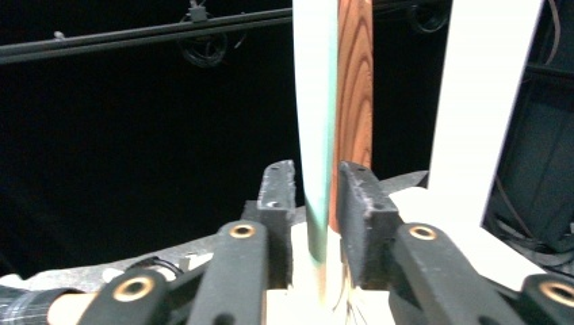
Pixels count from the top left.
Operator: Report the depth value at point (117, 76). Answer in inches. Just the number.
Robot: 35.6
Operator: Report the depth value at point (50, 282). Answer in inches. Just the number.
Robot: 44.1
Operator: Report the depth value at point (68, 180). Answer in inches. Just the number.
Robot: 40.1
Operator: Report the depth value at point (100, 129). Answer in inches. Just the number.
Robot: 38.1
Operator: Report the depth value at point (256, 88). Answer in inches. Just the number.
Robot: 41.3
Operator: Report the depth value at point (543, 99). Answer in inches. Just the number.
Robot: 41.4
